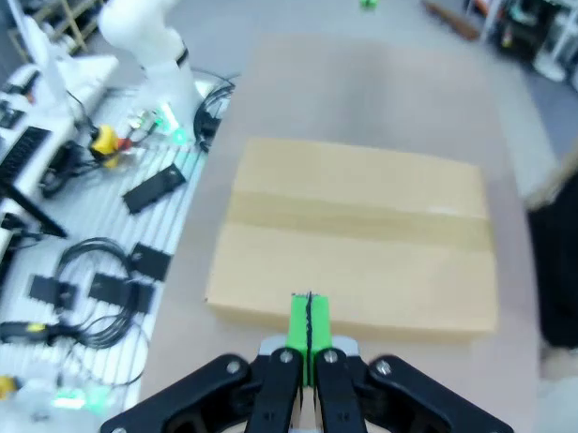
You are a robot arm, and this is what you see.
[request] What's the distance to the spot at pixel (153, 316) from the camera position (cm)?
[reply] Around 60.3 centimetres.
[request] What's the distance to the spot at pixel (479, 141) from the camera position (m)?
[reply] I'd estimate 0.603 metres.
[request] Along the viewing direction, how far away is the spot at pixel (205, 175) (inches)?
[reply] Estimated at 22.7 inches.
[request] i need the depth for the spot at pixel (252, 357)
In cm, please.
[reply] Close to 43.2 centimetres.
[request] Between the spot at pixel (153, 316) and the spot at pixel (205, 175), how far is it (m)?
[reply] I get 0.288 metres.
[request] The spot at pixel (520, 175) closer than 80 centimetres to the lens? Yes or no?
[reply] No.
